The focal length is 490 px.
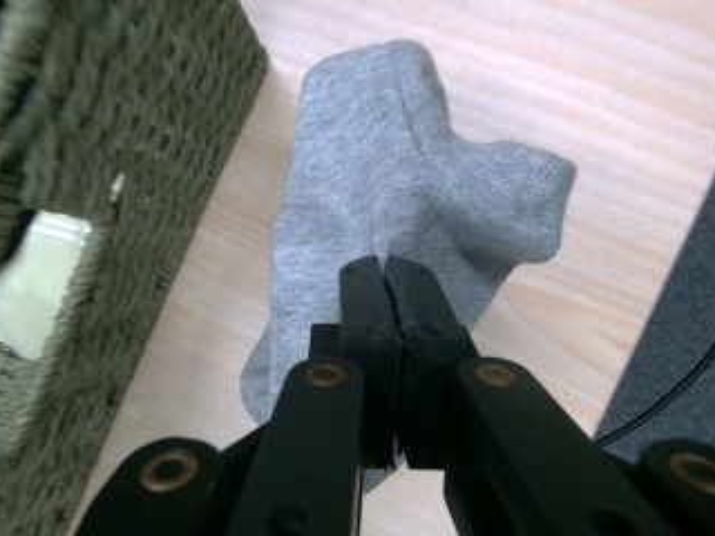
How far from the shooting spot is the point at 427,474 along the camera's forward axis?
0.21 metres

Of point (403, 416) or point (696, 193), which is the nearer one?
point (403, 416)

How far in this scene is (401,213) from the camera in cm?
12.8

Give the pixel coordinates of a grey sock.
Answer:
[392,168]

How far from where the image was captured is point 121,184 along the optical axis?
144mm

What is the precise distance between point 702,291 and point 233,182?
2.808 ft

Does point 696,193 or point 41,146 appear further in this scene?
point 696,193

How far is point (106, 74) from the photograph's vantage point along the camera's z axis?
120mm

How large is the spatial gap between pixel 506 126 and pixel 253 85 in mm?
107

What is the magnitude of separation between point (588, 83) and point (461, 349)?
0.17 metres

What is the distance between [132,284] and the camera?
0.585 feet

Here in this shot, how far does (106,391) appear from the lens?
7.75 inches

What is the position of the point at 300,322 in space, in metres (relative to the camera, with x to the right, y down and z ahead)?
(-0.017, 0.016, 0.144)

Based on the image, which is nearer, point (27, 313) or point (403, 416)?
point (403, 416)

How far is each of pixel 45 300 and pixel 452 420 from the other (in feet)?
0.61

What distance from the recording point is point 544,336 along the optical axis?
20.3cm

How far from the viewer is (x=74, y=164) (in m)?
0.12

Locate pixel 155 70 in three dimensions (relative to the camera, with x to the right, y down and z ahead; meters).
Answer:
(-0.059, -0.057, 0.138)
